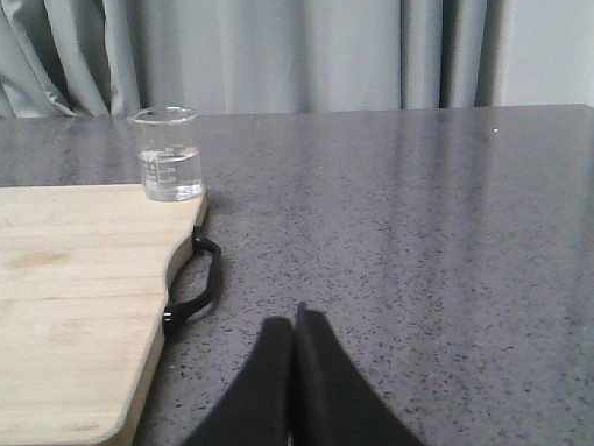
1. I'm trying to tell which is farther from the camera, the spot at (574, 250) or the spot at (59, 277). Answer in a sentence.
The spot at (574, 250) lies farther out.
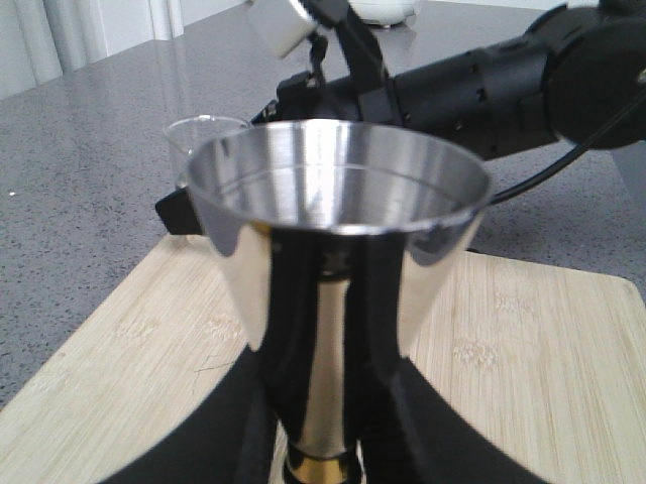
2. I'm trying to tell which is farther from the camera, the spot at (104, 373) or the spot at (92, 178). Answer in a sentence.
The spot at (92, 178) lies farther out.
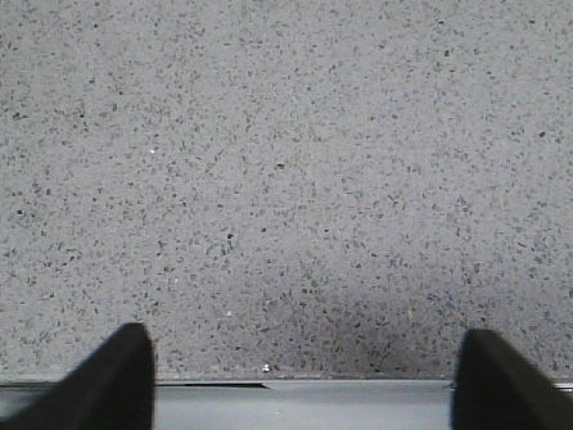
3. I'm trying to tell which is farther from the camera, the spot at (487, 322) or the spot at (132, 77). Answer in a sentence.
The spot at (132, 77) lies farther out.
